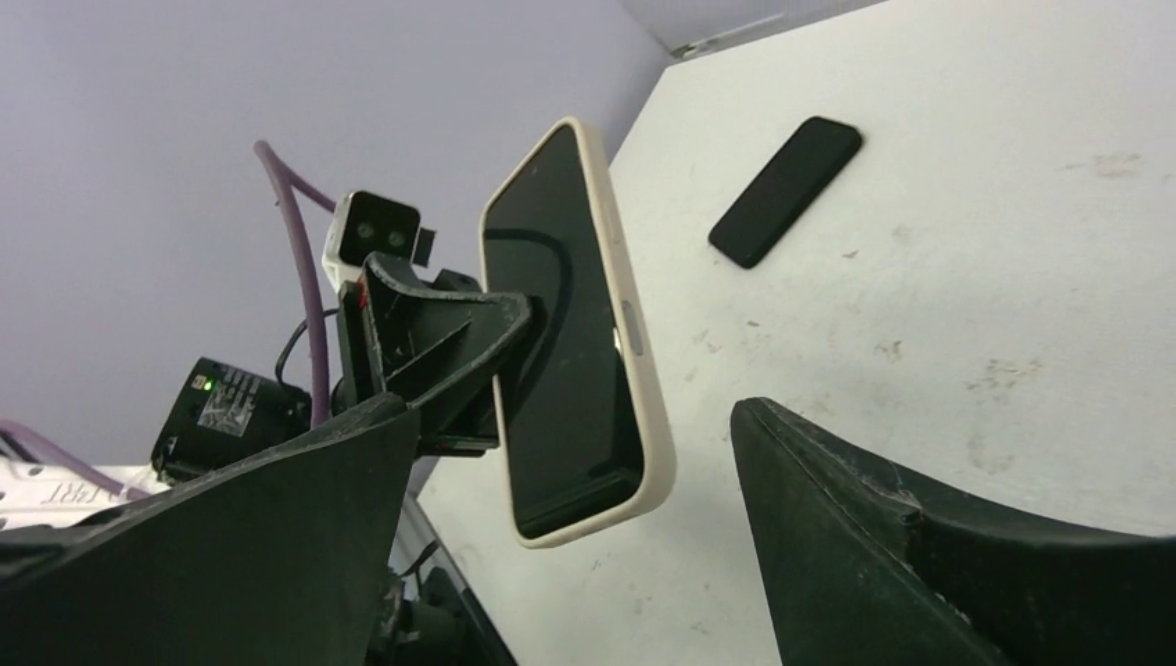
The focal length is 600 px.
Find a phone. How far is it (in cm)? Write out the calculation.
Position in the image: (823, 144)
Edges: (725, 255), (841, 124)
Size in the image = √((841 − 725)² + (255 − 124)²) = 175 px
Physical size ≈ 14.9 cm
Depth = focal length × physical size ÷ size in the image = 600 × 14.9 ÷ 175 = 51.1 cm
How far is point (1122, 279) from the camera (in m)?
0.32
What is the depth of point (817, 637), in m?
0.10
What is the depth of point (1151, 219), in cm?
31.9
